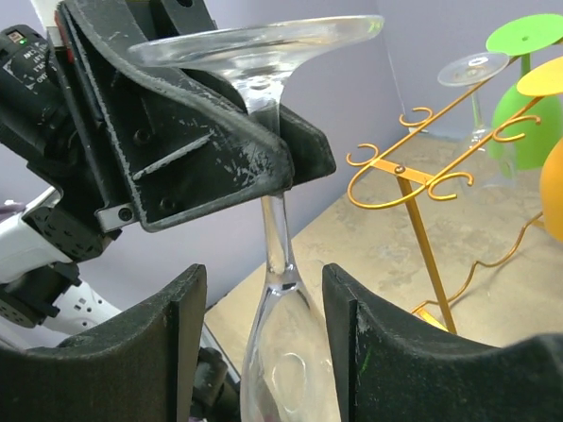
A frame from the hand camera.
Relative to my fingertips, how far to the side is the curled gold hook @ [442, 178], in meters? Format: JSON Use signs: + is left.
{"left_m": -0.146}

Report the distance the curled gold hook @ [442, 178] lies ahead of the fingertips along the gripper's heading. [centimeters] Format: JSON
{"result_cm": 14.3}

